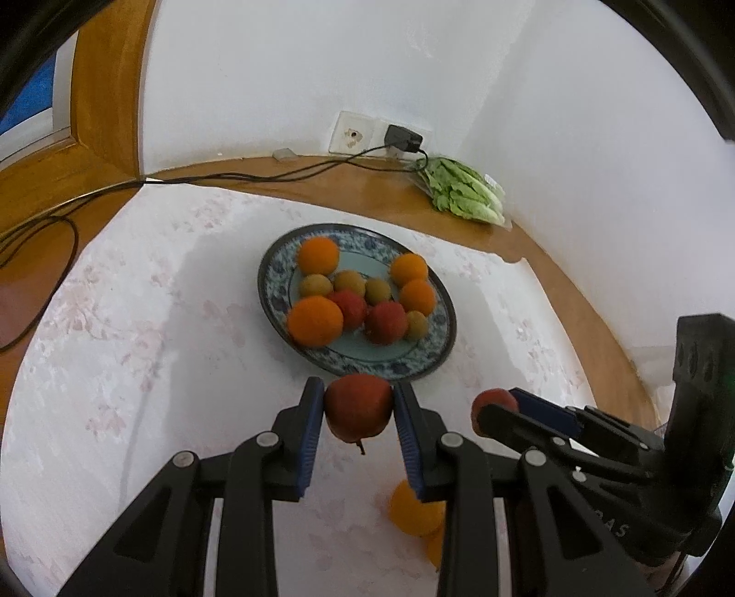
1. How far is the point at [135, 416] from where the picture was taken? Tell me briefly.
Depth: 126 millimetres.
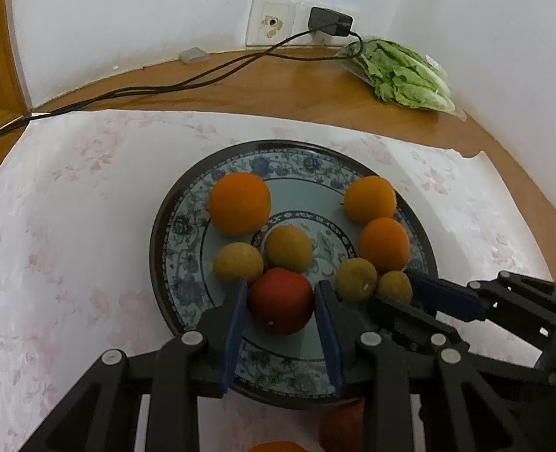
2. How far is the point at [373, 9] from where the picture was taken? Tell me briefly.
Depth: 428 millimetres.
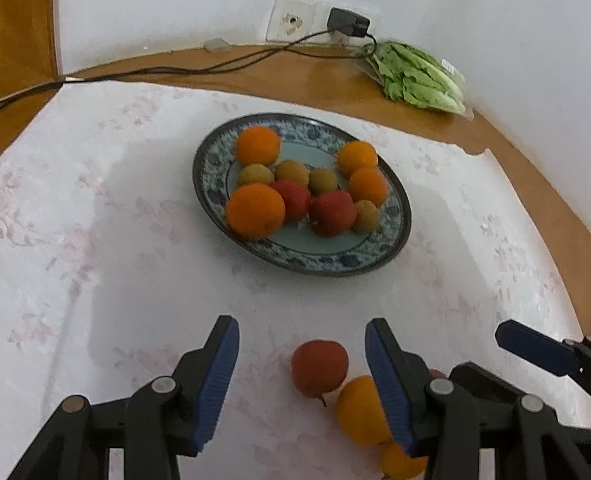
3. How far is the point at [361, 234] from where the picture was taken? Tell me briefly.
Depth: 239 millimetres.
